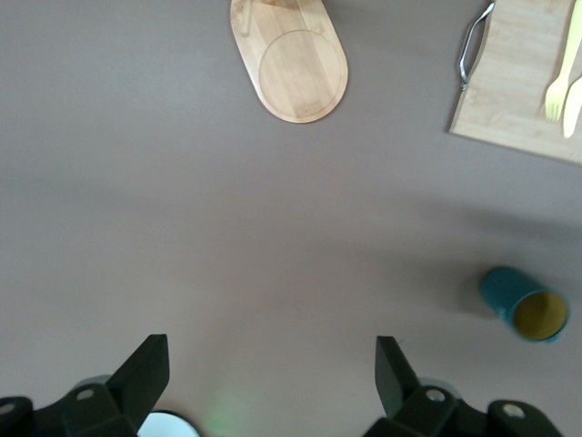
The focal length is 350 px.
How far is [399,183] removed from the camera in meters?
0.55

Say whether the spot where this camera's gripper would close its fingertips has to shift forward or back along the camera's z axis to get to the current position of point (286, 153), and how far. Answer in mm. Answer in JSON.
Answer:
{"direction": "forward", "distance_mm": 384}

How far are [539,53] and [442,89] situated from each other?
132mm

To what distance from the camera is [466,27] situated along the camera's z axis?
0.50m

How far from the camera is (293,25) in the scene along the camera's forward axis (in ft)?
1.62

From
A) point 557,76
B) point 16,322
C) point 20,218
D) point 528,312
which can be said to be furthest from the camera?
point 16,322

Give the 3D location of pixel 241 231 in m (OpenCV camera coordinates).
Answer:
(-0.086, 0.015, 0.581)

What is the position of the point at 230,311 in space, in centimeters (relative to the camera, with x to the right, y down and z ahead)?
(-11.1, 15.6, 61.7)

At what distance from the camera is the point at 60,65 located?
0.53m

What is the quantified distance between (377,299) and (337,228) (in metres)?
0.14

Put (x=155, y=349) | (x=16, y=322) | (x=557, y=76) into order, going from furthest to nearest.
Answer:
1. (x=16, y=322)
2. (x=557, y=76)
3. (x=155, y=349)

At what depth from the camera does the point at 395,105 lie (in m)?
0.52

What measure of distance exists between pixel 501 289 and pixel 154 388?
54.5cm

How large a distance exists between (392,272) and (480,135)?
250 mm

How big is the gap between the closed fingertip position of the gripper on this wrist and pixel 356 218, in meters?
0.42

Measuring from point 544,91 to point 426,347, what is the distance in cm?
44.1

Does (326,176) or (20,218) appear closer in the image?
(326,176)

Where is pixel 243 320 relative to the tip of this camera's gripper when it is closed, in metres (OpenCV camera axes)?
(-0.079, 0.111, 0.456)

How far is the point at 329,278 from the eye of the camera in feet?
1.95

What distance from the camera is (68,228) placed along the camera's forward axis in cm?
59.4

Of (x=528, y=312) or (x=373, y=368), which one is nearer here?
(x=528, y=312)

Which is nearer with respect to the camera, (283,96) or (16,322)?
(283,96)

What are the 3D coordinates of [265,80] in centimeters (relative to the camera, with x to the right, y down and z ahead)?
(-4.2, -20.8, 51.5)

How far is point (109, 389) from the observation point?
11.3cm

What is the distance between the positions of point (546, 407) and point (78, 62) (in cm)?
98.3

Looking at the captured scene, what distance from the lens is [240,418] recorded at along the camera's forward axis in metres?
0.67

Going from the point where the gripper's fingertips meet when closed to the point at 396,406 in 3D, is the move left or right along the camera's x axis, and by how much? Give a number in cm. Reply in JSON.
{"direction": "right", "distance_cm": 4.5}
